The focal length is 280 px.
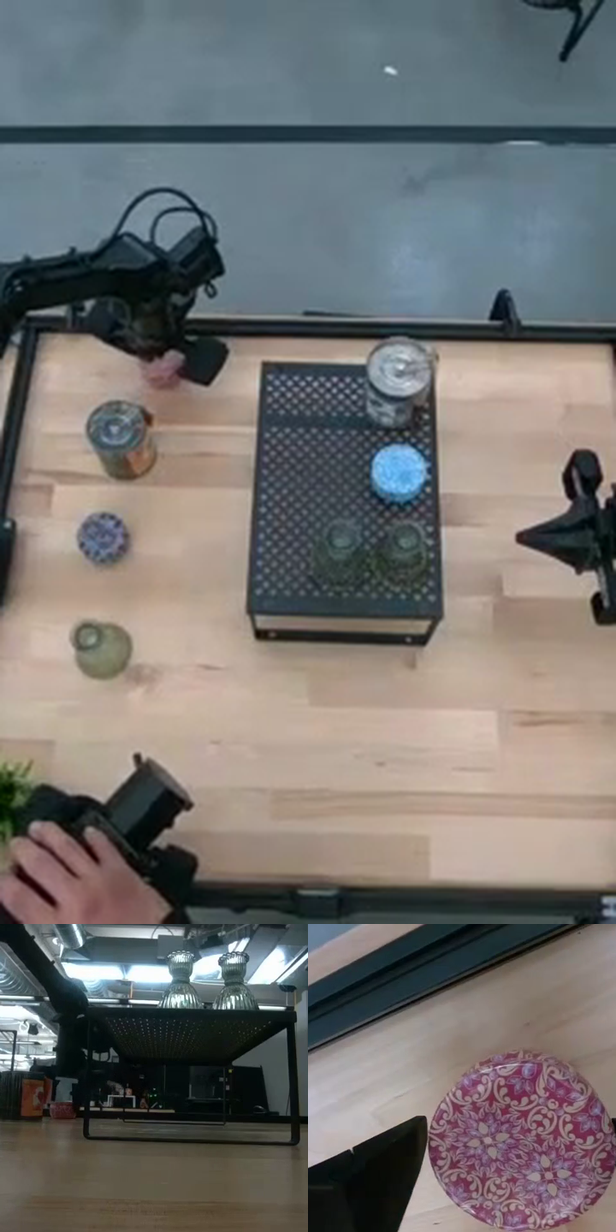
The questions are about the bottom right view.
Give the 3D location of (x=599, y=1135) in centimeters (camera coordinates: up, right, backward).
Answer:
(-1.8, 4.2, -8.0)

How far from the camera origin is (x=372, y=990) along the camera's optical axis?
11.4 centimetres

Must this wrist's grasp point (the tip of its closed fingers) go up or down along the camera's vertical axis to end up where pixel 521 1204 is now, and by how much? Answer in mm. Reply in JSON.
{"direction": "down", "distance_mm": 23}

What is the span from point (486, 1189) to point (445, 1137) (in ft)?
0.075

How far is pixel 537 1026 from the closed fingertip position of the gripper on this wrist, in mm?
44

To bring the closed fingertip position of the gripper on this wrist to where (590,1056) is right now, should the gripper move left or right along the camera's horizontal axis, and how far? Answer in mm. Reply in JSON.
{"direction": "right", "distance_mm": 33}

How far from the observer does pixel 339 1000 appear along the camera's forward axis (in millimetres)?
117

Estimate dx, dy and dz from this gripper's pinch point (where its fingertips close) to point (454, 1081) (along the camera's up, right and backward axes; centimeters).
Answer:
(1.9, -2.5, -2.2)

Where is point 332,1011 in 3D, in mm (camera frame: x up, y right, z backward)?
(27, -53, -119)

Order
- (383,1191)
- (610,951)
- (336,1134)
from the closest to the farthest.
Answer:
(383,1191) → (610,951) → (336,1134)

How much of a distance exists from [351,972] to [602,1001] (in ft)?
0.326

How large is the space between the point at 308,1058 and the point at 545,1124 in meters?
0.121

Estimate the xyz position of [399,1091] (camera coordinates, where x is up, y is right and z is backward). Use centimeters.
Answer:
(-0.6, -3.0, -13.8)

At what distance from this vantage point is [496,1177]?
0.302 ft

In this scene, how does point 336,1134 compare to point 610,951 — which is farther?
point 336,1134

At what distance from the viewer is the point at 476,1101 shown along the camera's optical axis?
0.286ft

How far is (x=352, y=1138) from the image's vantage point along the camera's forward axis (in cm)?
15.1

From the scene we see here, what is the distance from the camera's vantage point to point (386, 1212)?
0.079m

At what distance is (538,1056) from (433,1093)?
63mm

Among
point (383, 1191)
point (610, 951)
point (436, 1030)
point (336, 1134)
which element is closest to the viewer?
point (383, 1191)

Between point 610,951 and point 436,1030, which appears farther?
point 436,1030

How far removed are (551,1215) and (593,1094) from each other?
44mm

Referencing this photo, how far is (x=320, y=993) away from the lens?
115mm

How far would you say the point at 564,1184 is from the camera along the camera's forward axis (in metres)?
0.086

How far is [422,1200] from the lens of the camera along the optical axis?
0.152 metres
